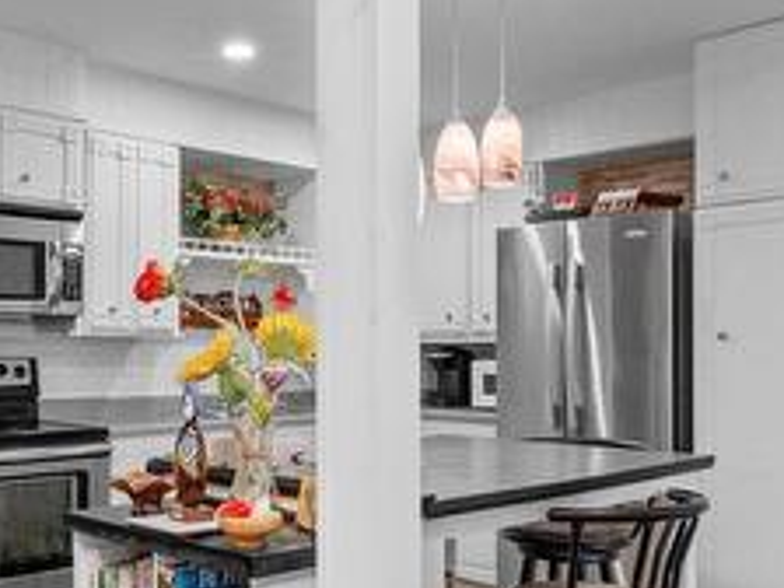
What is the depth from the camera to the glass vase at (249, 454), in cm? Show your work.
Opposite edges: (253, 419), (252, 504)
Real size parallel to the image plane ≈ 18.3 cm
Apparent size = sqrt((253 - 252)^2 + (504 - 419)^2) = 85 px
Focal length ≈ 950 px
Distance = focal length * real size / apparent size = 950 * 18.3 / 85 = 204.5 cm
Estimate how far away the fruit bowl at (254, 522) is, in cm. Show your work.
Opposite edges: (216, 521), (285, 521)
Real size parallel to the image plane ≈ 13.2 cm
Apparent size = 285 - 216 = 69 px
Distance = focal length * real size / apparent size = 950 * 13.2 / 69 = 181.7 cm
